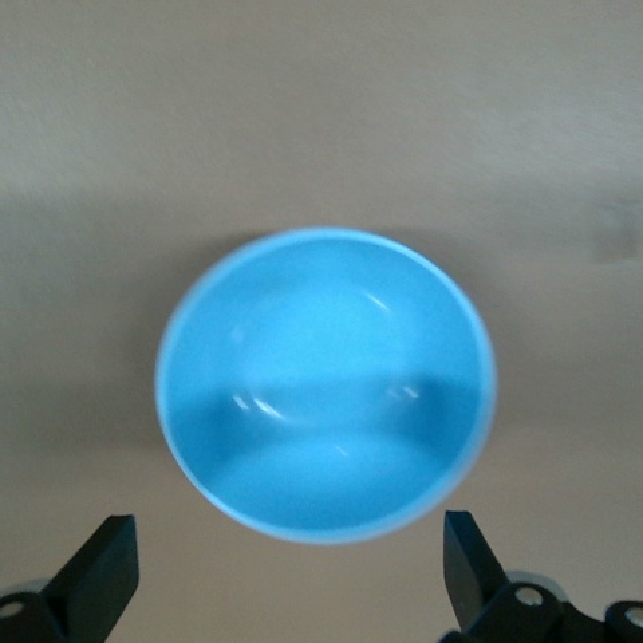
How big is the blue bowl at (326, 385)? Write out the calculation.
Actual size ≈ 13.9 cm
Opposite edges: (156, 385), (494, 385)
Apparent size = 494 - 156 = 338 px
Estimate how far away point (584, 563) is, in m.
0.31
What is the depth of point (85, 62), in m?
0.22
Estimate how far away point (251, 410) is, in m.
0.26
